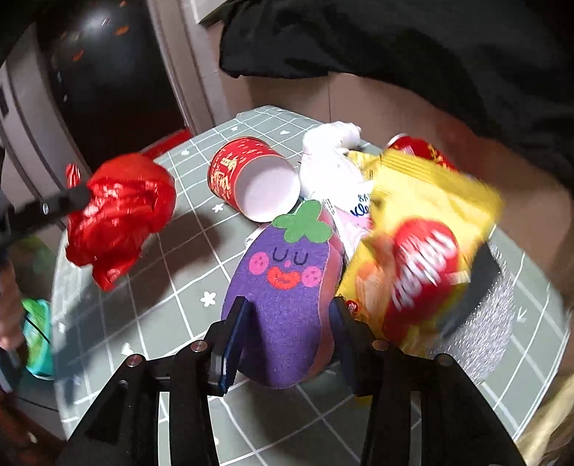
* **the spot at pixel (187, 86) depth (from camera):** 21.7 inches
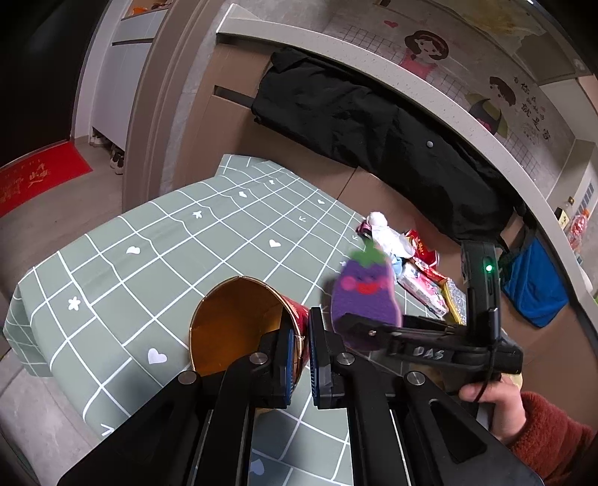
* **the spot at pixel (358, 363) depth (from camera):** 2.9 inches
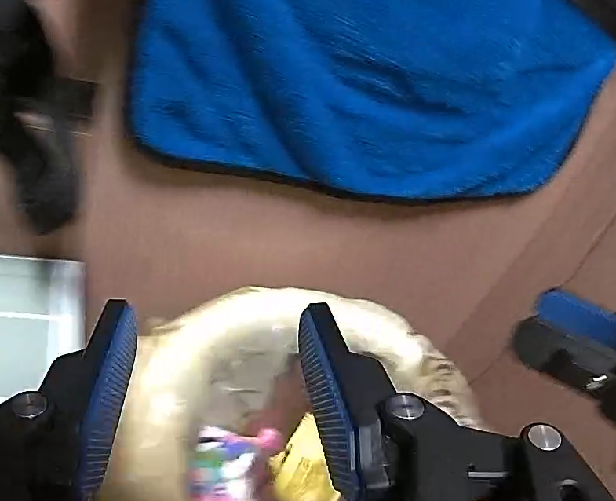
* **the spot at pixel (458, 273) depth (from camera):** 17.5 inches
